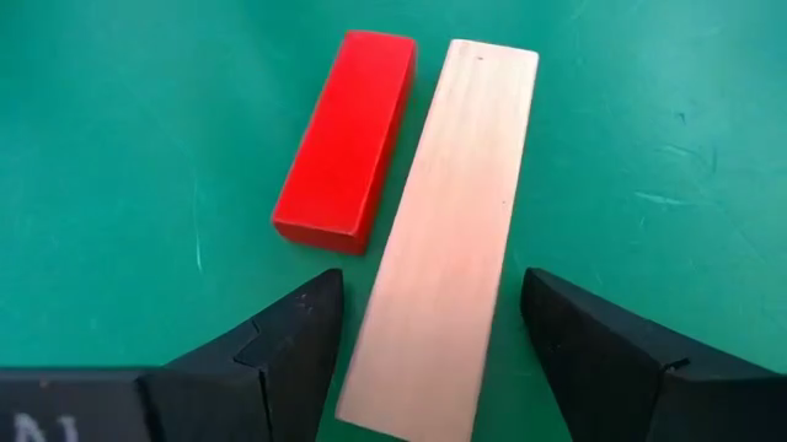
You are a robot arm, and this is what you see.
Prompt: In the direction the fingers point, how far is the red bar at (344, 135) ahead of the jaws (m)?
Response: 0.013 m

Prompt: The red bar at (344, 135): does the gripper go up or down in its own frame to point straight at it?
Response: up

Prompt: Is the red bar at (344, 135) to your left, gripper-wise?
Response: yes

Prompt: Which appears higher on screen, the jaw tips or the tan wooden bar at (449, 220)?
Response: the tan wooden bar at (449, 220)

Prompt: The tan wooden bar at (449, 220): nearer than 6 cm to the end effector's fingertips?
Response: yes

